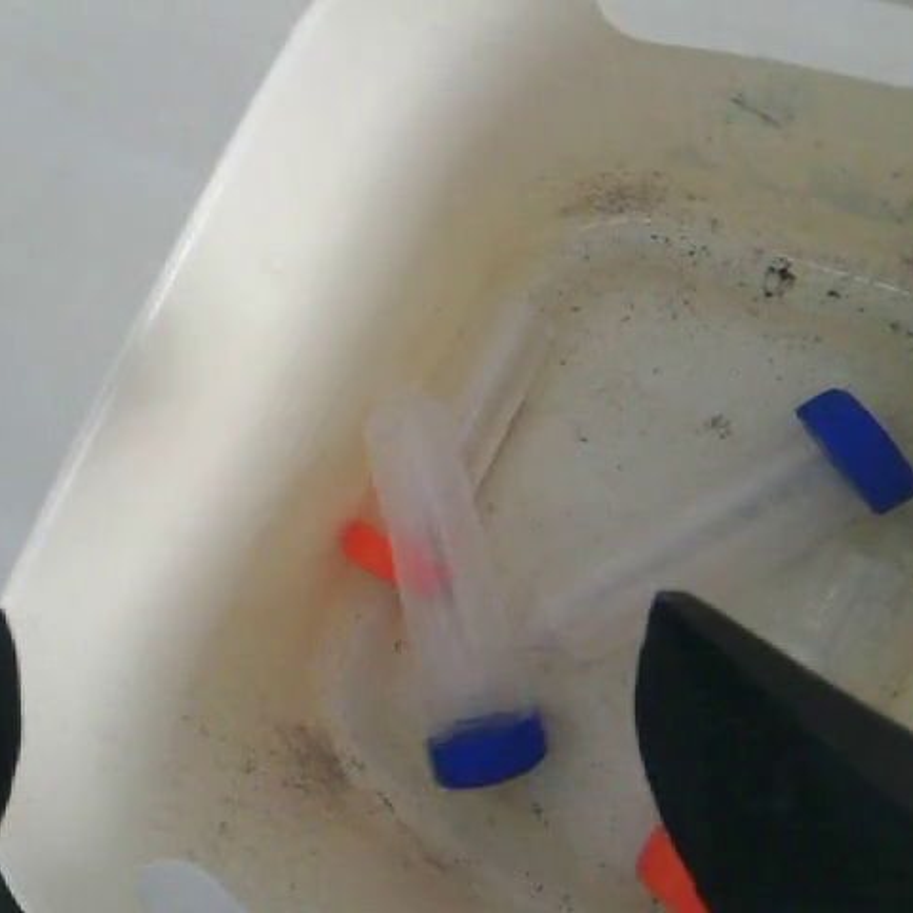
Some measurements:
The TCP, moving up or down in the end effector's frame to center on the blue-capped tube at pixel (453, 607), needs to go 9.5cm down.
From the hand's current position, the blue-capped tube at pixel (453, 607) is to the right.
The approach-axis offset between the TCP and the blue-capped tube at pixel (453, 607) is 16.7cm.
